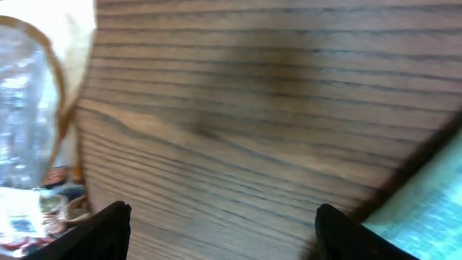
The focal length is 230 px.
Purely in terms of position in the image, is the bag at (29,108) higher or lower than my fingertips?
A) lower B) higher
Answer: B)
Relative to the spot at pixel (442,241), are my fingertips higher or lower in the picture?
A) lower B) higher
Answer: B)
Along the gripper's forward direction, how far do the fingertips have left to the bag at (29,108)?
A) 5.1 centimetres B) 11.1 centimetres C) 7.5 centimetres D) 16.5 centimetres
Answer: A)
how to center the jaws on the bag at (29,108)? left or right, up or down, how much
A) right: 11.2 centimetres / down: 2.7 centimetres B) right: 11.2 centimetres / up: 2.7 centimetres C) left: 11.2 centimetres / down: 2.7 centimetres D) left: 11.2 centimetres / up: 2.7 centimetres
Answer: D)
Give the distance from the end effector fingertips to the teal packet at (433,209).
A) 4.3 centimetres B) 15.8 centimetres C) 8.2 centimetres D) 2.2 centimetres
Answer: C)
